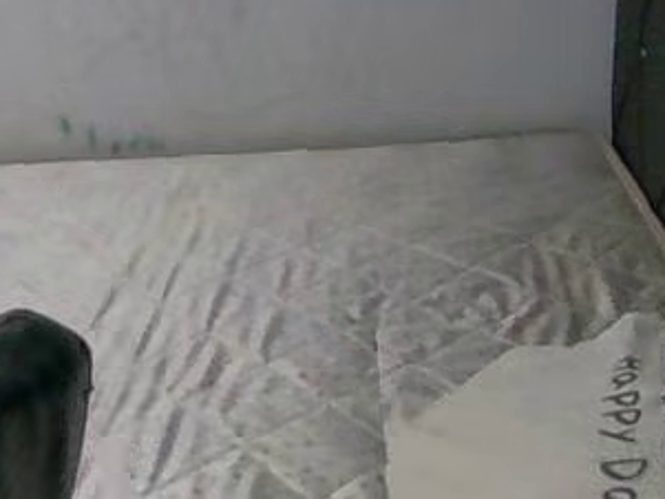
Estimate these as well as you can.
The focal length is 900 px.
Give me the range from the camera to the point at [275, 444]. The depth is 0.742 metres.
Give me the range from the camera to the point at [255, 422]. The depth is 0.772 metres.
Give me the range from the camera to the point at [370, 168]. The depth is 1.280 metres.
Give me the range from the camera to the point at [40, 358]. The depth is 0.087 metres.
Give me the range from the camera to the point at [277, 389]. The depth is 0.815 metres.
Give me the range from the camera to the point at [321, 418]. The depth is 0.772 metres.
